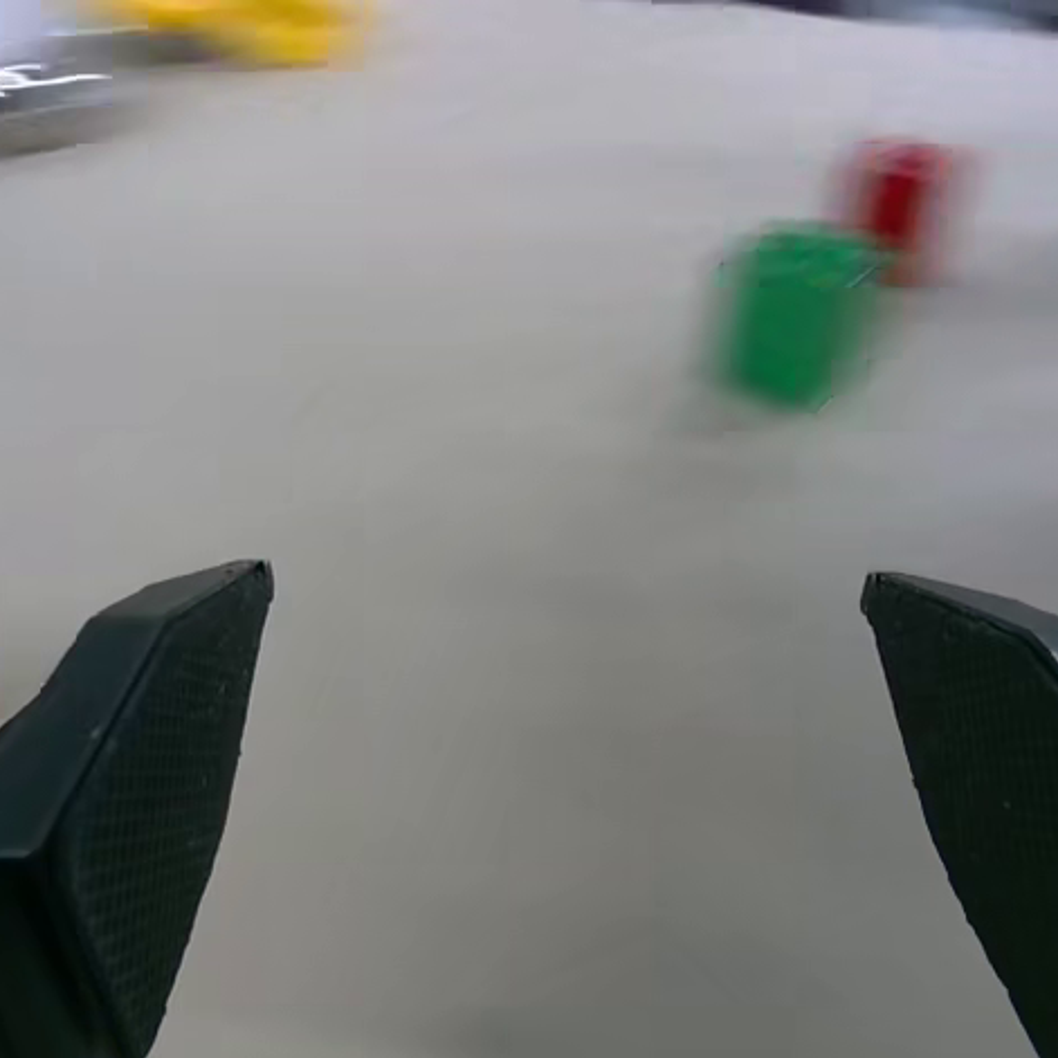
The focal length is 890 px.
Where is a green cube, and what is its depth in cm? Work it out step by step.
Location: (794, 293)
Edges: (720, 298), (865, 329)
Size in pixels = √((865 - 720)² + (329 - 298)²) = 148 px
Actual size ≈ 4.3 cm
Depth = focal length · actual size / size in pixels = 890 · 4.3 / 148 = 25.9 cm
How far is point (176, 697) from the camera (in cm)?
7.4
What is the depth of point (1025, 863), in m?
0.072
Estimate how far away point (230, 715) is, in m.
0.088
